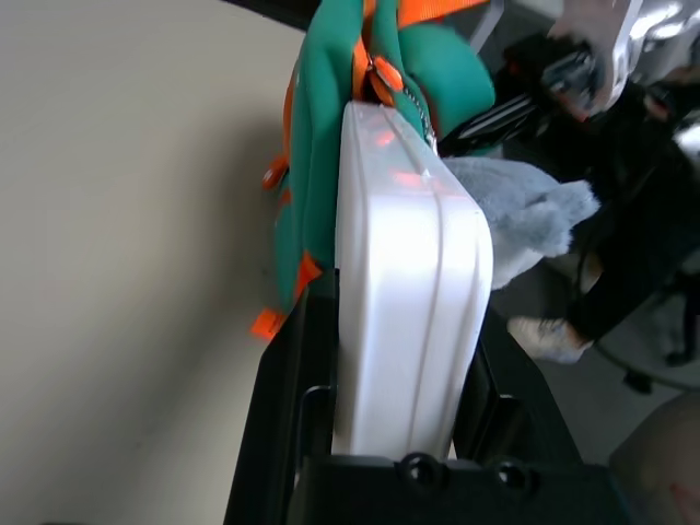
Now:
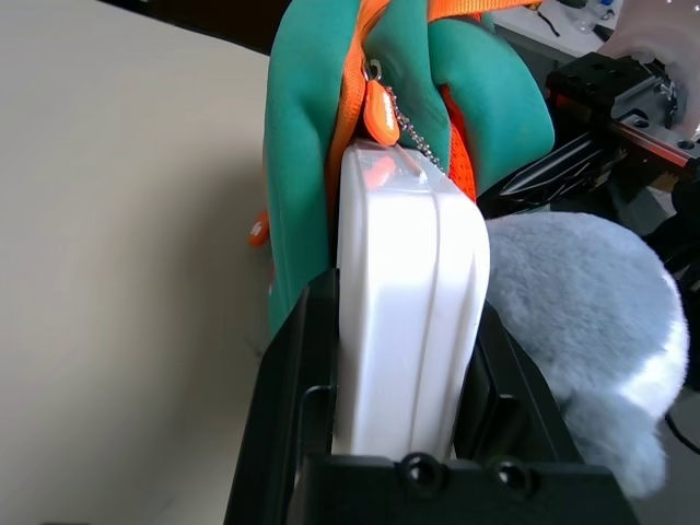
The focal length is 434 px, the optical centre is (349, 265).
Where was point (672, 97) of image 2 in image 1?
[594, 69]
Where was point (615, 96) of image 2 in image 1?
[544, 69]
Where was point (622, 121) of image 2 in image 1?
[551, 88]
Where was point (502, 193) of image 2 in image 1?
[459, 137]
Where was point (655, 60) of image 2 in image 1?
[584, 41]
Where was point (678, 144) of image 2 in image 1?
[586, 106]
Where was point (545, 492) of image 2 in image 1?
on the gripper
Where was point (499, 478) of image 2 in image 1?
on the gripper
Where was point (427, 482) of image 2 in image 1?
on the gripper
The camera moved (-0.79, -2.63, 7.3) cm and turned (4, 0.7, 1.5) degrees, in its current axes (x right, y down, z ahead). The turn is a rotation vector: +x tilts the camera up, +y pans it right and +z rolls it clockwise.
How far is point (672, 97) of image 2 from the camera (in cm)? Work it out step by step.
Match in image 1: (594, 69)
Lens distortion: small
Corrected for the turn = (594, 69) rotated by (-4, -0.7, -1.5) degrees = (576, 100)
Disparity in x = 576 − 672 = -96 px
Pixels from centre = 576 − 349 = 227 px
Depth = (focal length × move right − pixels from centre × move ahead) ÷ disparity = (434 × (-0.79) − 227 × 7.3) ÷ (-96) = (-342.86 − 1657.1) ÷ (-96) = -1999.96 ÷ (-96) = 20.8 cm
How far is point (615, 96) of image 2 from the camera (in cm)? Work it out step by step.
Match in image 1: (544, 69)
Lens distortion: small
Corrected for the turn = (544, 69) rotated by (-4, -0.7, -1.5) degrees = (528, 101)
Disparity in x = 528 − 615 = -87 px
Pixels from centre = 528 − 349 = 179 px
Depth = (focal length × move right − pixels from centre × move ahead) ÷ disparity = (434 × (-0.79) − 179 × 7.3) ÷ (-87) = (-342.86 − 1306.7) ÷ (-87) = -1649.56 ÷ (-87) = 19.0 cm
